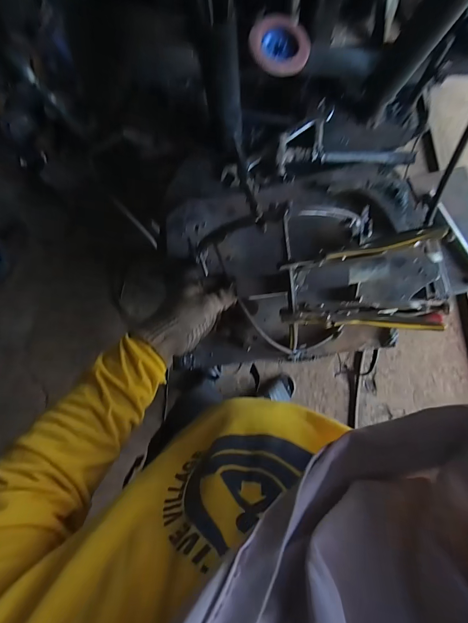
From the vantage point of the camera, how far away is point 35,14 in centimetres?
126.7

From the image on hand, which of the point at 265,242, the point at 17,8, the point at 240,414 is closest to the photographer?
the point at 240,414

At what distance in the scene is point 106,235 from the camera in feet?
4.419

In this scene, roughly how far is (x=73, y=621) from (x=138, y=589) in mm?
32

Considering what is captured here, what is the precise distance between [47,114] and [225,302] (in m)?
1.372

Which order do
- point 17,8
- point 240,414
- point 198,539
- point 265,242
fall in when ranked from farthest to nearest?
point 17,8 > point 265,242 > point 240,414 > point 198,539

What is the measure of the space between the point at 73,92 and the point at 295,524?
191.9 cm

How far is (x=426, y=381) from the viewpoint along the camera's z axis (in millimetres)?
1252

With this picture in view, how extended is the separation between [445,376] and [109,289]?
1.487m

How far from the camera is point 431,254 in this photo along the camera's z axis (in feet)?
2.411

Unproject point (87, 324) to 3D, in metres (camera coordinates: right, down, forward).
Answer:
(-0.644, 0.056, 1.349)

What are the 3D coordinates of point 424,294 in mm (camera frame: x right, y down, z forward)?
(473, -42, 763)

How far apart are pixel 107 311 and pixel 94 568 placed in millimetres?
1292

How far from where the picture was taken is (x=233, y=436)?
1.034ft

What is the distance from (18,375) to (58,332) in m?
0.220

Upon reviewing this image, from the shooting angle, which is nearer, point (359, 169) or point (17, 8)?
point (359, 169)

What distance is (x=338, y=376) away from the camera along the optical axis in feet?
4.252

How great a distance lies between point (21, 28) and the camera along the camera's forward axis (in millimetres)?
1314

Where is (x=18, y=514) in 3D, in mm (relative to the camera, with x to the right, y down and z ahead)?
(-173, 163, 246)

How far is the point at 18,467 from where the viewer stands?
0.901 ft

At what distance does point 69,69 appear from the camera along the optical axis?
1411mm

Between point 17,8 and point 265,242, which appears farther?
point 17,8

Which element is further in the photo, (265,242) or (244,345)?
(265,242)
